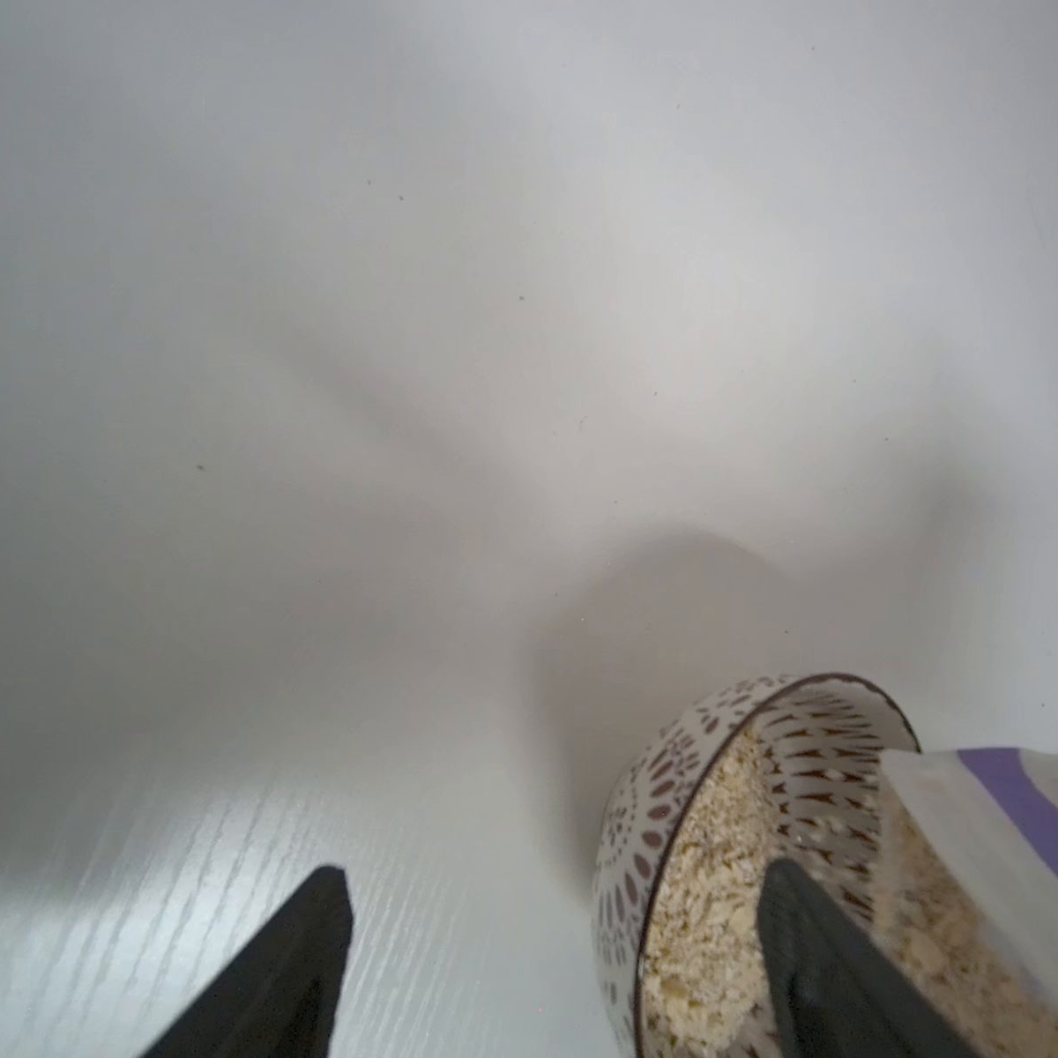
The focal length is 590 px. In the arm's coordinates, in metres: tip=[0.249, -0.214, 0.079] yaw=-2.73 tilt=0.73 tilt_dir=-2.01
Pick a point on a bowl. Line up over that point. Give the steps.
Bowl: pixel (830, 718)
Going straight down, the gripper lands at: (422, 752)
Gap right in the picture ≈ 0.103 m
Gap up in the picture ≈ 0.002 m
Picture right, in the arm's axes = (cos(yaw), sin(yaw)) = (cos(-2.73), sin(-2.73)) = (-0.916, -0.400)
Picture up, in the arm's axes = (-sin(yaw), cos(yaw)) = (0.400, -0.916)
Move = gap right × picture right + gap up × picture up = 0.103 × (-0.916, -0.400) + 0.002 × (0.400, -0.916) = (-0.094, -0.043) m
Target = tip + move = (0.249, -0.214) + (-0.094, -0.043) = (0.155, -0.257) m
Length of the move = √((-0.094)² + (-0.043)²) = 0.103 m
Lined up before moving (within 0.02 m)? 0.103 ≥ 0.02, so no
